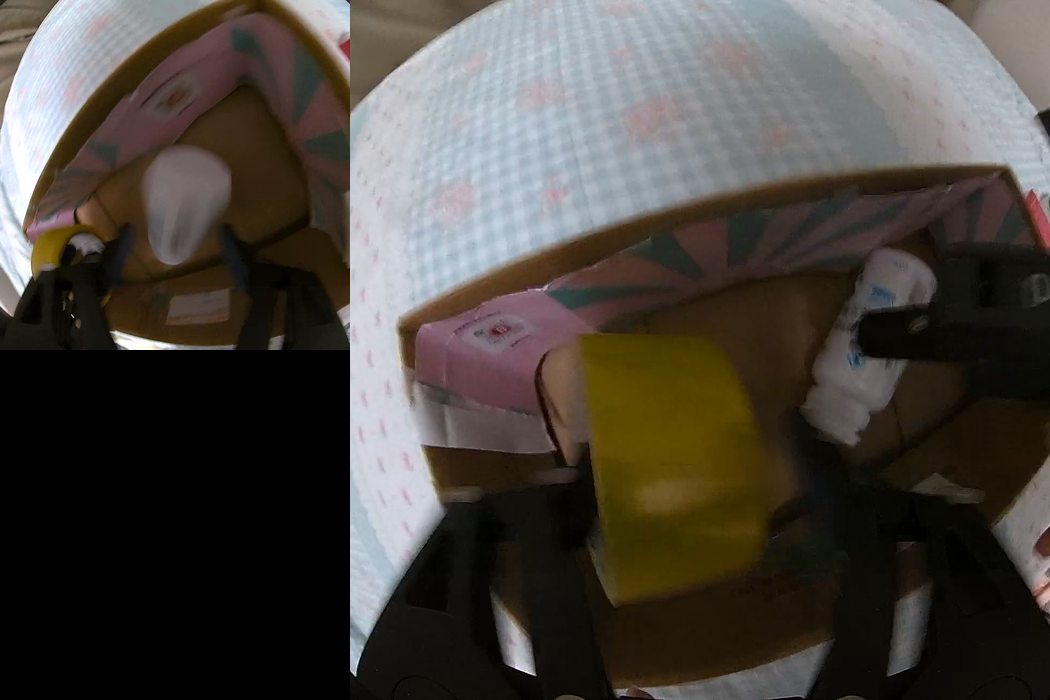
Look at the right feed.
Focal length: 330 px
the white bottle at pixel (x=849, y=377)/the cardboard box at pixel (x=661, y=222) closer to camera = The cardboard box.
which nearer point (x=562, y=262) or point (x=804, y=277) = Point (x=562, y=262).
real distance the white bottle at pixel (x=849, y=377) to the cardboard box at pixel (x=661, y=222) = 124mm.
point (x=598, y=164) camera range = 209mm.
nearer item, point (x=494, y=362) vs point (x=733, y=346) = Point (x=494, y=362).
